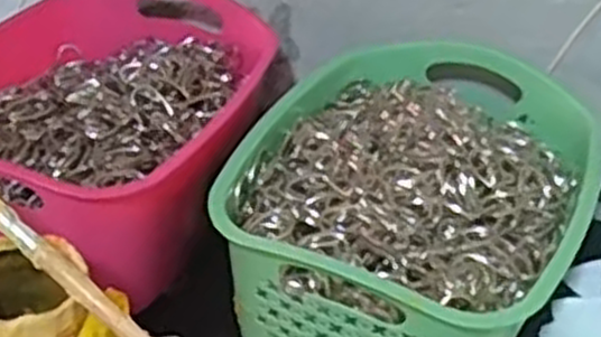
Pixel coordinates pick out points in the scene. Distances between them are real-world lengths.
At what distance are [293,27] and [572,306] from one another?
31.0 cm

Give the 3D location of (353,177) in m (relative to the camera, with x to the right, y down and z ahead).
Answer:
(0.032, 0.005, 0.536)

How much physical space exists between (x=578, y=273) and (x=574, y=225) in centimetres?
14.7

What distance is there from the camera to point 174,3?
743mm

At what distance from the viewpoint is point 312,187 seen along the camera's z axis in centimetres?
54.4

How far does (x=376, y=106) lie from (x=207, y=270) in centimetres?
15.9

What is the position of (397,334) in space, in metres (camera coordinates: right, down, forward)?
(0.050, 0.086, 0.465)

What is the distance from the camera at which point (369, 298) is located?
18.37 inches

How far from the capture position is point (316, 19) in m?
0.715

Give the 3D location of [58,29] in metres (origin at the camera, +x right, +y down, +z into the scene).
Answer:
(-0.188, -0.108, 0.685)

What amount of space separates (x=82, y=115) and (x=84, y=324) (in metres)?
0.193

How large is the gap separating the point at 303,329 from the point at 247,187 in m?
0.095

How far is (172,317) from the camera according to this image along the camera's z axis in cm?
59.7

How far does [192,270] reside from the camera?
61.0cm

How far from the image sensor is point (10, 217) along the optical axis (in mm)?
426

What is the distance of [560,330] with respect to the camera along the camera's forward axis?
57.0cm

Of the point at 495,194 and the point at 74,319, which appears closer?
the point at 74,319

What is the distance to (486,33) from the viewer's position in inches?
25.96

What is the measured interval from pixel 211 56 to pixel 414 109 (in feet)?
0.562
